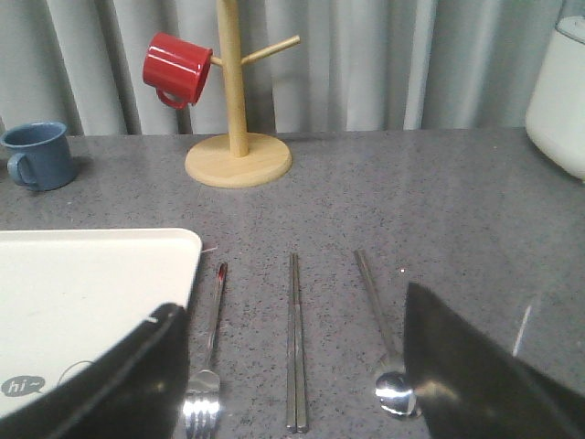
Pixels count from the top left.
<question>Should someone behind the camera, looking the same way, grab the fork at pixel x=202, y=406 with their right or left hand to avoid reaching across their body?</question>
<answer>left</answer>
<question>Which would survive longer if the image were gradually cropped from the right: the fork at pixel x=202, y=406 or the spoon at pixel x=395, y=393?</question>
<answer>the fork</answer>
